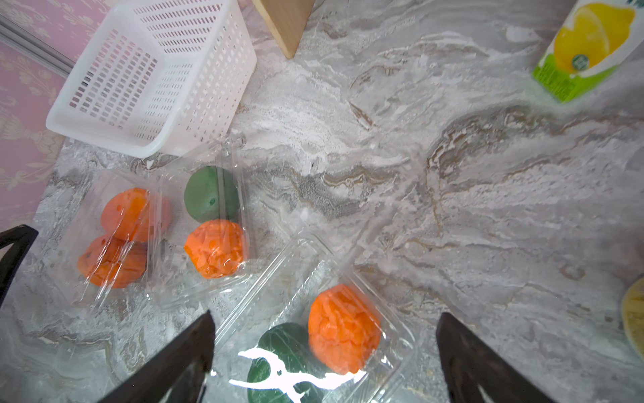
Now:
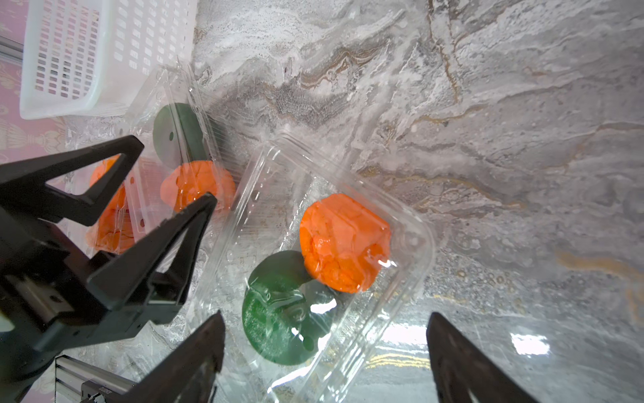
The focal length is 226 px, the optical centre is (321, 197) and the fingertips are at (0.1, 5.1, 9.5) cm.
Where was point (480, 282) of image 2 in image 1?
[444, 383]
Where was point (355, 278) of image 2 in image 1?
[351, 364]
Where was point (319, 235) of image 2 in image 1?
[328, 321]
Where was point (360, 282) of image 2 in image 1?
[354, 368]
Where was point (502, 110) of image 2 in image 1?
[468, 252]
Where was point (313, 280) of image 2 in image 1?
[314, 358]
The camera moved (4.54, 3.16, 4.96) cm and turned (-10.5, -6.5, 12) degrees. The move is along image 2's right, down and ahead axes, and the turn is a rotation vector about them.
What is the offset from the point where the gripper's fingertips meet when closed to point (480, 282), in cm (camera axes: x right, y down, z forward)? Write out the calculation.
In image 1: (444, 383)
Lens distortion: small, but non-square pixels can throw off triangulation
Estimated depth ≈ 14.9 cm
Right of the camera ≈ 10.5 cm
Down from the camera ≈ 5.2 cm
From the fingertips = (right, down, depth) - fingertips = (10.5, 5.2, 14.9) - (0.1, 5.1, 9.5) = (10.4, 0.1, 5.4) cm
Between the fingers? no
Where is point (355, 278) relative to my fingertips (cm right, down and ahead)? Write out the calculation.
In image 1: (351, 364)
Lens distortion: small
Without the rotation = (351, 364) rotated by (10.5, 6.5, -12) degrees = (401, 300)
Shift in x = 401 - 355 = 46 px
Pixels from centre = 401 - 321 = 80 px
Depth = (focal length × move right - pixels from centre × move ahead) / shift = (226 × 4.54 - 80 × 4.96) / 46 = (1026.04 - 396.8) / 46 = 629.24 / 46 = 13.7 cm
Right of the camera ≈ 2.1 cm
Down from the camera ≈ 4.6 cm
From the fingertips = (right, down, depth) - fingertips = (2.1, 4.6, 13.7) - (0.1, 5.1, 9.5) = (2.0, -0.5, 4.2) cm
Between the fingers? no
